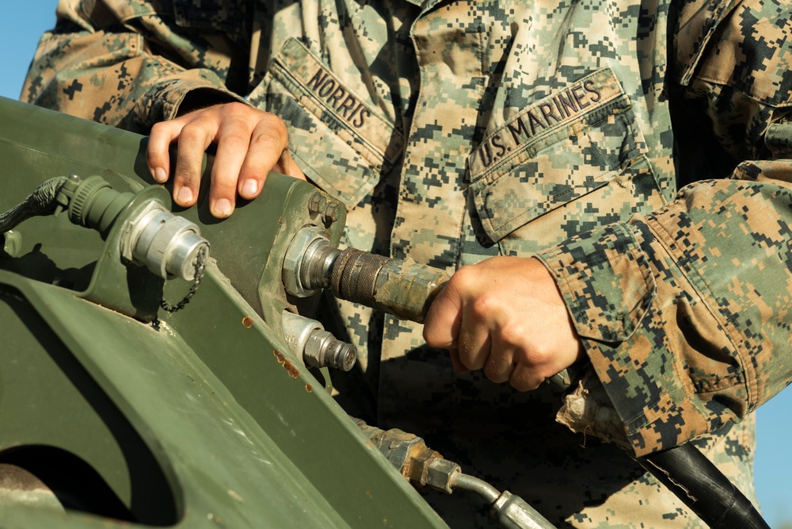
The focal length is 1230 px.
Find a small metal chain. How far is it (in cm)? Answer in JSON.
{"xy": [192, 290], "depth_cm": 80.4}
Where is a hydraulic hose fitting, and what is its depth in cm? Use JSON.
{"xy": [360, 275], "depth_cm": 88.5}
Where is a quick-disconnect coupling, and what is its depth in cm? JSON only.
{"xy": [165, 243], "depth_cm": 74.8}
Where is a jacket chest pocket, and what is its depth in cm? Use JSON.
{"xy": [564, 167], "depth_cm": 105.0}
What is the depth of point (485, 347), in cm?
88.3
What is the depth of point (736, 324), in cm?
89.4
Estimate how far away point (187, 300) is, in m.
0.811
